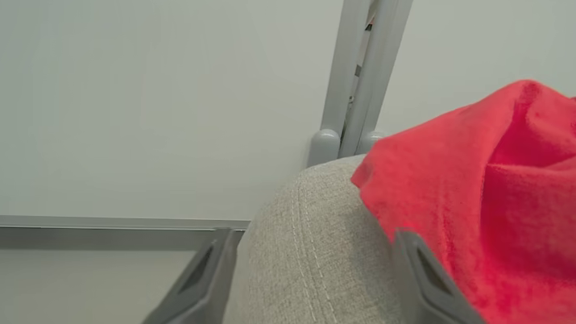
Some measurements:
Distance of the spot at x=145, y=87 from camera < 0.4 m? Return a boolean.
False
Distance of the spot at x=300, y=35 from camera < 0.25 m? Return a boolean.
False
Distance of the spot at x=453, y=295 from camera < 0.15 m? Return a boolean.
True
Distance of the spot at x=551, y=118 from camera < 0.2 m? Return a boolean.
True
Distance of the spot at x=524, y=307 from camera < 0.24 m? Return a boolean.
True
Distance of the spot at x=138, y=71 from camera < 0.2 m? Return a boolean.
False
